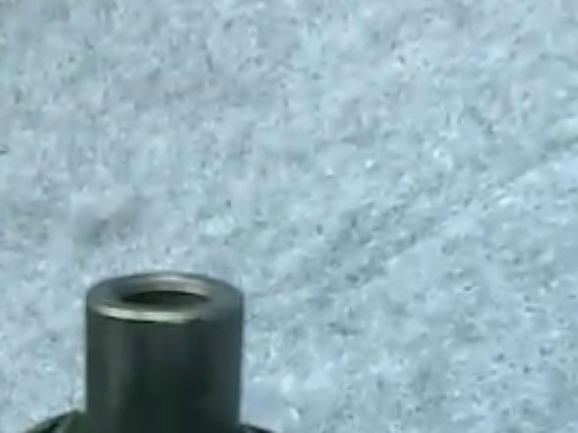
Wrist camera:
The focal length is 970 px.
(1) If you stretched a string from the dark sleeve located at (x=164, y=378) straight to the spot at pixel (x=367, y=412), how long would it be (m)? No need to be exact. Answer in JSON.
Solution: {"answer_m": 0.08}
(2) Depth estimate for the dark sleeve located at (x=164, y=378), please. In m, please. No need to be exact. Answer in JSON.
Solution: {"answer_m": 0.11}
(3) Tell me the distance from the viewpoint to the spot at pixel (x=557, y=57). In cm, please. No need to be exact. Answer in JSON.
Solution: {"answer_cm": 19}
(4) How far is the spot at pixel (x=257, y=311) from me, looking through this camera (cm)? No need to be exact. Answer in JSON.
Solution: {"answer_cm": 19}
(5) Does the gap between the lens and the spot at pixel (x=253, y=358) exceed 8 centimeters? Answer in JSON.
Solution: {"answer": true}
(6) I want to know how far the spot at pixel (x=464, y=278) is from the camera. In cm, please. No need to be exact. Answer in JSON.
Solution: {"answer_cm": 19}
